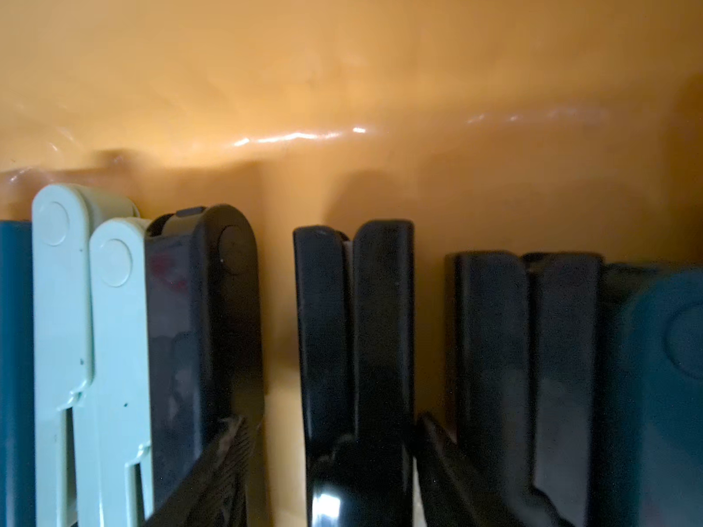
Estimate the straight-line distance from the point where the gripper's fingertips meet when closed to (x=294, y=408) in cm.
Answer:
2.8

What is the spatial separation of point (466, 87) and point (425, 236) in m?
0.04

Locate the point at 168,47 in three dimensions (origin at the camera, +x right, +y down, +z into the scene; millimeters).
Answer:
(-51, -56, 77)

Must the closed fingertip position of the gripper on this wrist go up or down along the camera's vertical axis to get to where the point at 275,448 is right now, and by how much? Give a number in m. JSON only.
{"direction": "down", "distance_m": 0.021}

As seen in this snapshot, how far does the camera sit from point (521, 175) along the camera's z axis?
0.10 meters

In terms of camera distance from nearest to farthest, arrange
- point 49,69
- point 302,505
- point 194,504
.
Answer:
point 194,504, point 49,69, point 302,505

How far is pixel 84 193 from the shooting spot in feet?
0.35

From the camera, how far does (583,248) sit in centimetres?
9.7

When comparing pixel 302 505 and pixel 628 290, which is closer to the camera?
pixel 628 290

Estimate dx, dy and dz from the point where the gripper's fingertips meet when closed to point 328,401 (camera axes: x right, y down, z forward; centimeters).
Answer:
(0.0, -1.4, -1.3)

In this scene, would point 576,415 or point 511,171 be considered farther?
point 511,171

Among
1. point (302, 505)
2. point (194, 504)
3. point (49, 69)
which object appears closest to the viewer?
point (194, 504)

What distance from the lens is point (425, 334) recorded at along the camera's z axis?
107mm

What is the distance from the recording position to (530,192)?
9.9 centimetres

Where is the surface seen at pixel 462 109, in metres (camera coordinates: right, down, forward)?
(0.035, -0.046, 0.097)

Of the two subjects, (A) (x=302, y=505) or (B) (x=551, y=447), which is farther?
(A) (x=302, y=505)

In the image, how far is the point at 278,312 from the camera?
0.385 feet

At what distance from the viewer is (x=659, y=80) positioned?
0.291 ft

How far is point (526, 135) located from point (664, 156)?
3.7 cm

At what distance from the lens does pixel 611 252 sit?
0.10 metres

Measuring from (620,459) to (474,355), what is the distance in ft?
0.12

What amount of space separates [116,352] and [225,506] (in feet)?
0.21

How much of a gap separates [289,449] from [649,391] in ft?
0.37

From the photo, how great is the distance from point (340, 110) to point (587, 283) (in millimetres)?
86

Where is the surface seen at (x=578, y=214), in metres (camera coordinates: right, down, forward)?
(0.070, -0.014, 0.097)

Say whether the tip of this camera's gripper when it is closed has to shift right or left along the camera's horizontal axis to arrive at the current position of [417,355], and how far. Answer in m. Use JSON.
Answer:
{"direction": "right", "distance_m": 0.029}

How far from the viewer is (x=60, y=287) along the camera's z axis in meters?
0.11
